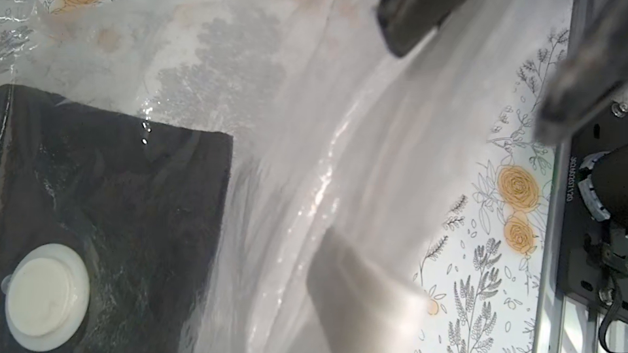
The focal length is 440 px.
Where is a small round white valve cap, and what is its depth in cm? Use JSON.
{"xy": [48, 289], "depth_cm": 23.7}
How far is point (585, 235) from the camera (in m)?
0.362
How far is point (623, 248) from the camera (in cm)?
35.7
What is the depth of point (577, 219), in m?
0.368
